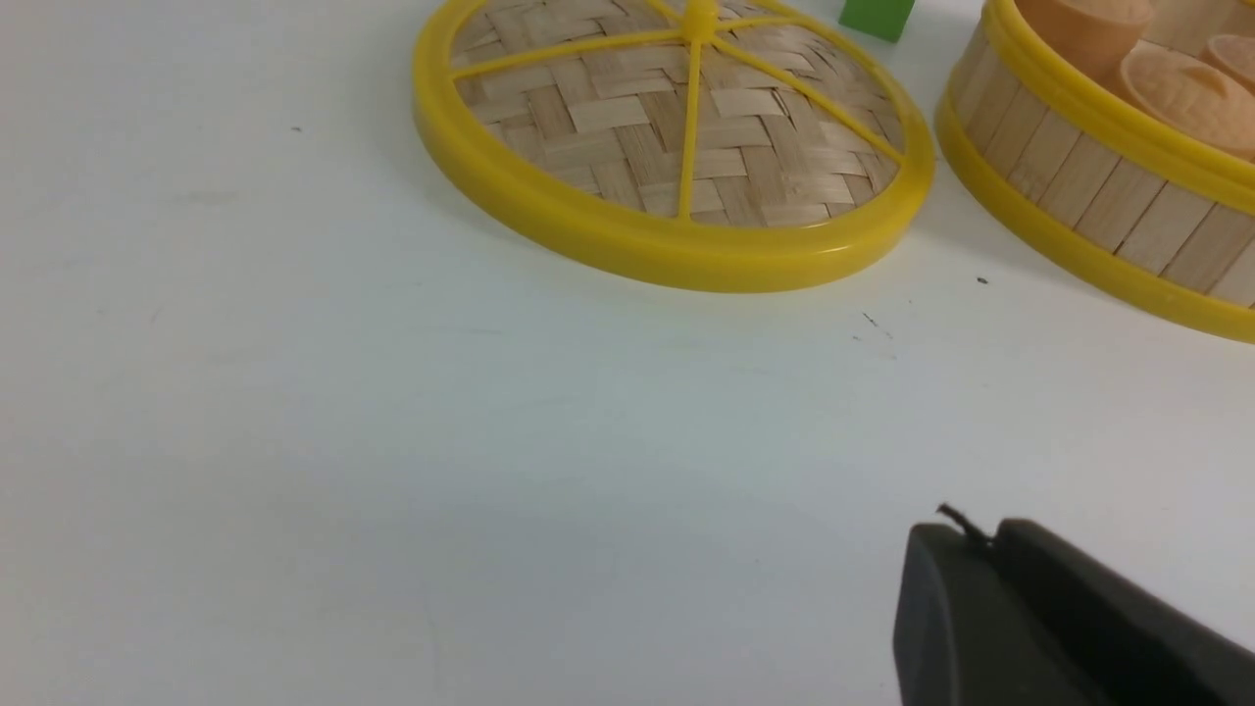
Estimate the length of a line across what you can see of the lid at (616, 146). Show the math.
Real size ≈ 21.3 cm
Edges: (425, 146), (932, 146)
Size in the image = 932 - 425 = 507 px
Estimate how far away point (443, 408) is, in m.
0.25
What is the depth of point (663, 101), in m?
0.34
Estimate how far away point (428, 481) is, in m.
0.23
